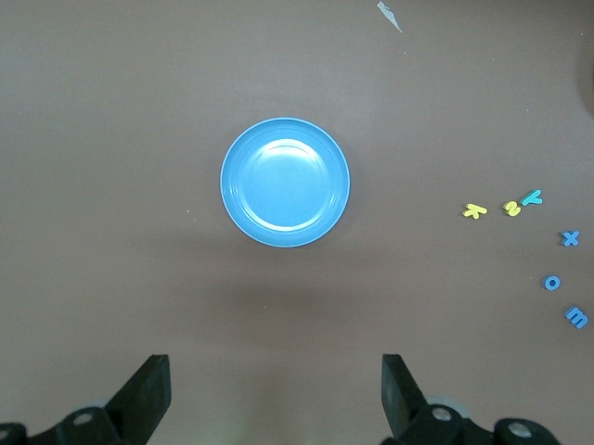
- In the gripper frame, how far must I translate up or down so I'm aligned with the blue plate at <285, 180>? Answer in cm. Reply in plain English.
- From the hand camera's perspective, the blue plate at <285, 180> is offset from the gripper centerline by 9.9 centimetres up.
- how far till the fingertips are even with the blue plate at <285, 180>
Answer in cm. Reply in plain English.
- To be level with the blue plate at <285, 180>, the gripper must still advance 41.1 centimetres.
